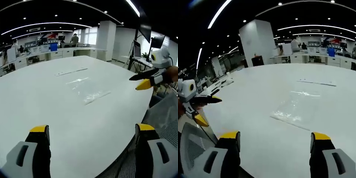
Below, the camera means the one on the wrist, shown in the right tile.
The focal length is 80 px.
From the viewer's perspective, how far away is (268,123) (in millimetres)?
279

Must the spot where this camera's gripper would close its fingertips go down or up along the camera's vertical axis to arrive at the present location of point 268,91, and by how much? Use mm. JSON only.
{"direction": "up", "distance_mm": 51}

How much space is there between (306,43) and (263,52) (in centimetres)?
496.0

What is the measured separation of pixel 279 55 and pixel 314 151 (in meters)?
2.583

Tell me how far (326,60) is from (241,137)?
2.624 metres

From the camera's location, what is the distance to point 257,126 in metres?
0.277

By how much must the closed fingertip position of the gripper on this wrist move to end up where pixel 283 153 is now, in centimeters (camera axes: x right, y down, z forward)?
(1.7, 11.9, 4.1)

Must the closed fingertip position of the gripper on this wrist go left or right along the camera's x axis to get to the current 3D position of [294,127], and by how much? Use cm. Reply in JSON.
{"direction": "right", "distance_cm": 6.9}

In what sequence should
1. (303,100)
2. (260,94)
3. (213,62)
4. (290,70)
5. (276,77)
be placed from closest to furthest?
(303,100) → (260,94) → (276,77) → (290,70) → (213,62)

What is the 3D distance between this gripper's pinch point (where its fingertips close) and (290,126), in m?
0.149

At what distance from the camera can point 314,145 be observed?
58mm

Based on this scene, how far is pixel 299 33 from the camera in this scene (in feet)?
14.610

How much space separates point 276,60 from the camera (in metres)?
2.807

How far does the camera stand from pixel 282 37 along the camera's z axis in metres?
4.916

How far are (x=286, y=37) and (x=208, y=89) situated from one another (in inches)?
236.69

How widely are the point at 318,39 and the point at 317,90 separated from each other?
23.234 feet

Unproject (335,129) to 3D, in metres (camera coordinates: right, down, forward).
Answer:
(0.227, 0.135, 0.158)

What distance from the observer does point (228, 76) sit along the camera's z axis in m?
1.320

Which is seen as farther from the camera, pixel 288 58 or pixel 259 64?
pixel 288 58

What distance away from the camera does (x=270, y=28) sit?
2380 mm

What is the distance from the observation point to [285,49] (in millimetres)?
2078

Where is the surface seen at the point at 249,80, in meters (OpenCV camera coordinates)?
(-0.186, -0.083, 0.792)

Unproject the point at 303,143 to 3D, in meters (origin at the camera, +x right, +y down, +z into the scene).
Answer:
(0.104, 0.161, 0.172)

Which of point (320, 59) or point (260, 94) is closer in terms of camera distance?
point (260, 94)

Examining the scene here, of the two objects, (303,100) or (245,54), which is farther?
(245,54)

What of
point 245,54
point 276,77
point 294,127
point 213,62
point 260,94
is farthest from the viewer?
point 213,62

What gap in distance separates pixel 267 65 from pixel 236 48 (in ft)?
17.317
